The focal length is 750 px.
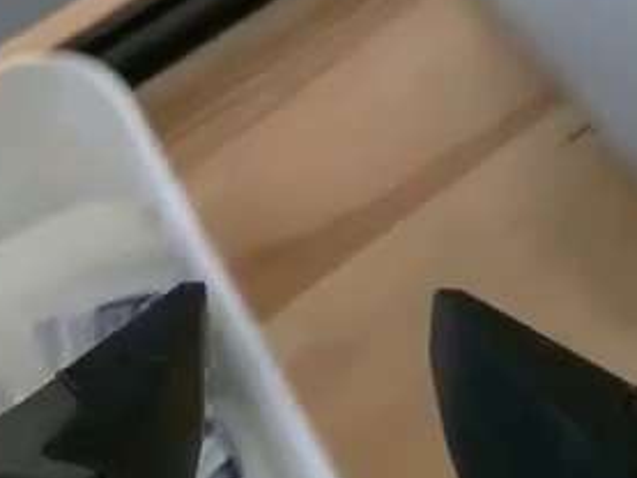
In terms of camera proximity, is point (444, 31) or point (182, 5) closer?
point (182, 5)

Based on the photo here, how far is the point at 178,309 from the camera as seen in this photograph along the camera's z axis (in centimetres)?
9.4

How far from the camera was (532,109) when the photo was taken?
0.879 feet

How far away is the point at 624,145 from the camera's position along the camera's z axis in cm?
25.8

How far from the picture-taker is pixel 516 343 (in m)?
0.087

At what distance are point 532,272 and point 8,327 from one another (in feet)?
0.558

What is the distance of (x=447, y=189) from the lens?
257 mm

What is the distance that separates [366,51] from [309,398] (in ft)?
0.411

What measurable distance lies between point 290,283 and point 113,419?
17.8 centimetres

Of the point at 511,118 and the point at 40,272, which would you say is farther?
the point at 511,118

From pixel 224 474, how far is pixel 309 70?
140 millimetres

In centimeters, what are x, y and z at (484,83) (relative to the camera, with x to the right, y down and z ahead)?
(5.9, -5.6, 27.0)

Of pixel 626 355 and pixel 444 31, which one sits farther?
pixel 444 31

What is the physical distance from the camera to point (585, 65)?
24.9cm

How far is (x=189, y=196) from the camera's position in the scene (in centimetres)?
25.1

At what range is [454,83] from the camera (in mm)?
269

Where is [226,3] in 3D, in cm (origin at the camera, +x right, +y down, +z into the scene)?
(-3.3, -8.4, 25.9)

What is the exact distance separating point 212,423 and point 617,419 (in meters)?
0.174

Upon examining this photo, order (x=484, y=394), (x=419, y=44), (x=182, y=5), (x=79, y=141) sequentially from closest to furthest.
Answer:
(x=484, y=394) → (x=79, y=141) → (x=182, y=5) → (x=419, y=44)

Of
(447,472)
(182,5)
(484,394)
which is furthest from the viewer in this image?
(182,5)

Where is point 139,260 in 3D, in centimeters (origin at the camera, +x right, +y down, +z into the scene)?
(-5.9, 0.7, 24.1)

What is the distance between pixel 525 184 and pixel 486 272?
3.5 centimetres

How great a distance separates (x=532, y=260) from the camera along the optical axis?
0.251 m
